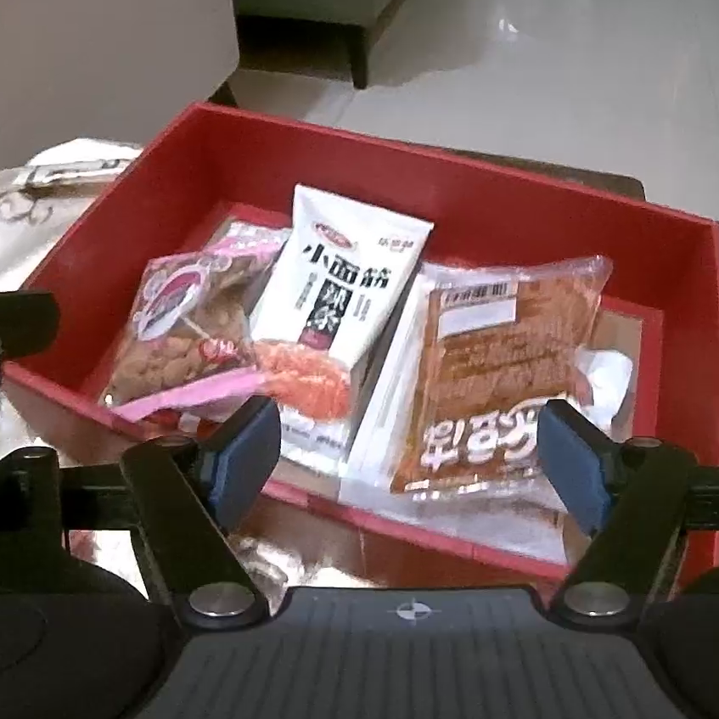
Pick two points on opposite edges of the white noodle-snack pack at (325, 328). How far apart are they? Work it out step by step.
Physical span ≈ 5.4 cm
Endpoints: (258, 303), (372, 346)
Apparent span = √((372 - 258)² + (346 - 303)²) = 122 px
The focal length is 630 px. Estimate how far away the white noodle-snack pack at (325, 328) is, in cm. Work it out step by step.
Depth = focal length · physical span / apparent span = 630 · 5.4 / 122 = 27.9 cm
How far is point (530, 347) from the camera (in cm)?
23.4
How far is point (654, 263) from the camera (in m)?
0.304
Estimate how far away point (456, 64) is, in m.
1.031
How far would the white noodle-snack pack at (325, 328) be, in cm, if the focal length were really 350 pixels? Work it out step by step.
Depth = focal length · physical span / apparent span = 350 · 5.4 / 122 = 15.5 cm
